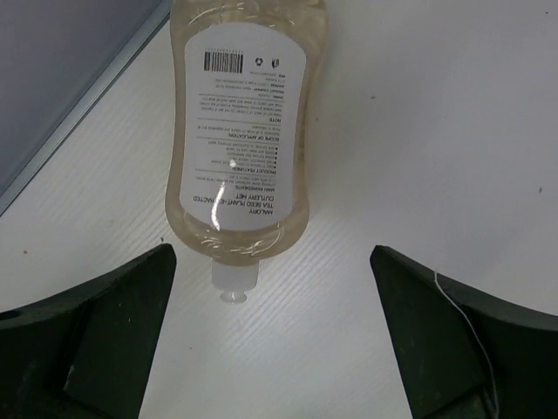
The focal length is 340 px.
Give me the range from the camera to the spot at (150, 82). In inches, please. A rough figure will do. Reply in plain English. The spot at (150, 82) appears at a camera distance of 9 in.
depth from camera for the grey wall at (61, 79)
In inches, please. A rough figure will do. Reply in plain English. In camera coordinates, the grey wall at (61, 79) has a depth of 9 in.
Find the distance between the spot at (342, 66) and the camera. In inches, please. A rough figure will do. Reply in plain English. From the viewpoint of this photo, the spot at (342, 66) is 9 in away.
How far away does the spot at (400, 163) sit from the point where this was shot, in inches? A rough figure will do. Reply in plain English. Looking through the camera, the spot at (400, 163) is about 9 in away.
